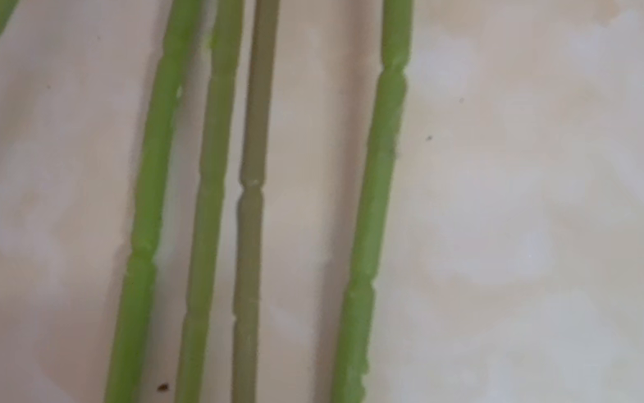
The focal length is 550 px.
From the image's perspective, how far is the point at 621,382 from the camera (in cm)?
11.3

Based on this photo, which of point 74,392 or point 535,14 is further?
point 535,14

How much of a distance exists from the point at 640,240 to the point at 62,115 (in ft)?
0.367

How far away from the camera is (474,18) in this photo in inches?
4.52

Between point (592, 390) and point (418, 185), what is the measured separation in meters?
0.048

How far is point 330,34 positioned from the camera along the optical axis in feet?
0.362

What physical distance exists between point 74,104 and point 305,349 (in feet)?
0.205

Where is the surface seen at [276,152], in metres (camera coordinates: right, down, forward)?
(-0.010, -0.009, 0.107)

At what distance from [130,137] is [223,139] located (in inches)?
0.71

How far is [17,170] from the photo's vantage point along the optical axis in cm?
9.9

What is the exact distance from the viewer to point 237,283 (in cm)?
10.3

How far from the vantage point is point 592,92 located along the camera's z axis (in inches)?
4.61

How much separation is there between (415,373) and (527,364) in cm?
2.1

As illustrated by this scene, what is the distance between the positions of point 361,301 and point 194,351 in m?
0.033

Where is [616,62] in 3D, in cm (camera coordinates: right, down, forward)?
(5.4, -2.4, 11.8)

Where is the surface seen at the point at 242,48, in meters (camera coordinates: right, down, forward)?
(-0.016, -0.027, 0.107)

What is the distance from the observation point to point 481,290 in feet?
0.362

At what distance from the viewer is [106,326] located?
99 millimetres

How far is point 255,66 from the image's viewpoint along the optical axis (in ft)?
0.352
